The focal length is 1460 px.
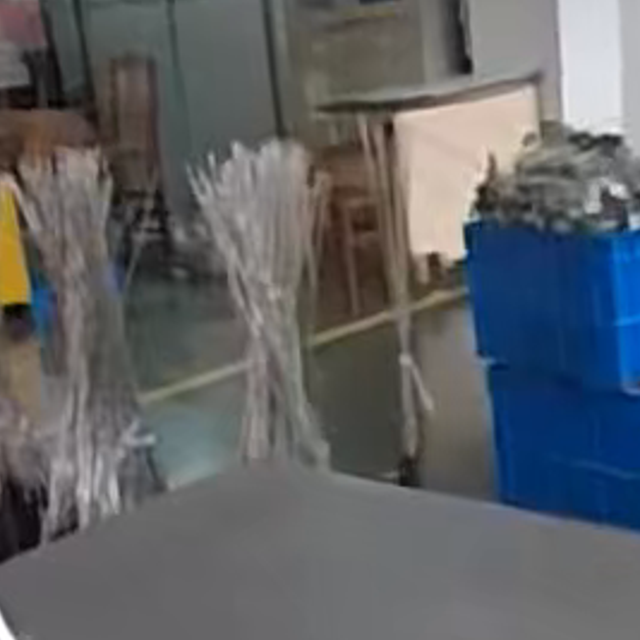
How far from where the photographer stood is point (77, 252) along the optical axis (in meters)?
2.14

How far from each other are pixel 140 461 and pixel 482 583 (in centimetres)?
116.8

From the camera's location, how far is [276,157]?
2019 millimetres

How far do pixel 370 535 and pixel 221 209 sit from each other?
1.923ft

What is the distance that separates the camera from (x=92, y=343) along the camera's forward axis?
87.80 inches

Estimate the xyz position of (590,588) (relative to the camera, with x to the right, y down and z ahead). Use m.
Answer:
(0.232, 0.230, 1.250)

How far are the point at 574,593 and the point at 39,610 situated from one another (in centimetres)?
61.0

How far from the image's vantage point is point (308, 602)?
146.2cm

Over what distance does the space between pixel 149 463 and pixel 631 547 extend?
126.7 centimetres

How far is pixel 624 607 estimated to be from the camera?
1.23m

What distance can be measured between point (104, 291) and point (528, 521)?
3.206 ft

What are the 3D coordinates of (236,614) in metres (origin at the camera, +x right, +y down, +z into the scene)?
(-0.086, 0.302, 1.479)

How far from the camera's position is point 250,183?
2.05m

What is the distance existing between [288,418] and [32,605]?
54.6 cm

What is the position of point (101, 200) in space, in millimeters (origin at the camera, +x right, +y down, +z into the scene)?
(-344, -188, 2315)

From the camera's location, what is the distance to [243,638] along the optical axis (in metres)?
1.44

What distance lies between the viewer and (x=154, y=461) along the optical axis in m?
2.40

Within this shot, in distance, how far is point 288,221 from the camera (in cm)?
210.0
